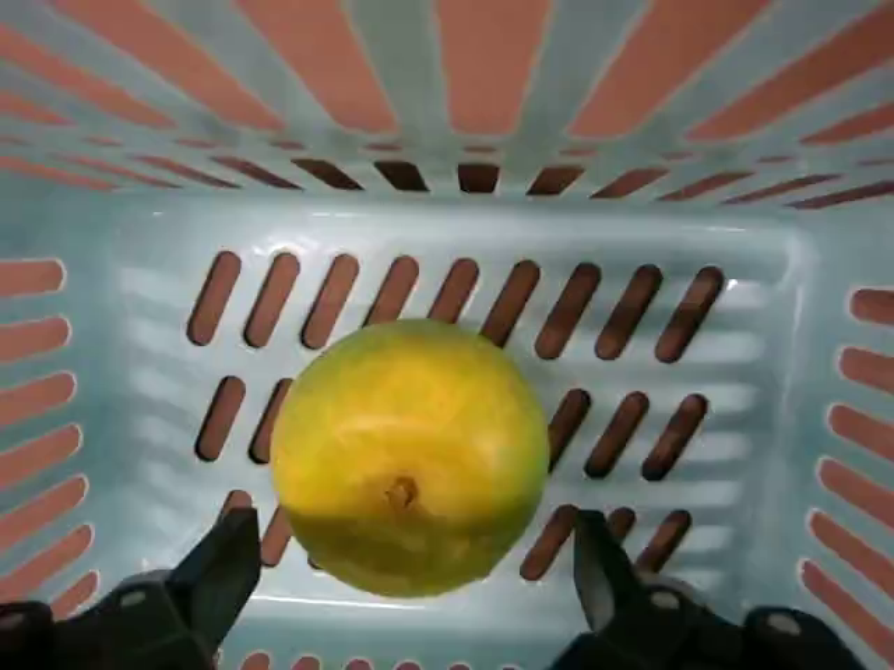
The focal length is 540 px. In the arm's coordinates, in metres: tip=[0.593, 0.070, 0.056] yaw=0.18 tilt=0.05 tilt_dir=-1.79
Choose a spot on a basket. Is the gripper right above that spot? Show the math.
Basket: at (685, 261)
Spot straight below the gripper: (420, 518)
Error right in the image ≈ 0.091 m
Error up in the image ≈ 0.071 m
Image right, in the arm's axes = (cos(yaw), sin(yaw)) = (cos(0.18), sin(0.18)) = (0.984, 0.179)
Image up, in the arm's axes = (-sin(yaw), cos(yaw)) = (-0.179, 0.984)
Move = error right × image right + error up × image up = 0.091 × (0.984, 0.179) + 0.071 × (-0.179, 0.984) = (0.077, 0.086) m
New position = tip + move = (0.593, 0.070) + (0.077, 0.086) = (0.670, 0.156) m
Length of the move = √(0.077² + 0.086²) = 0.115 m
Lined up (within 0.02 m)? 0.115 ≥ 0.02, so no
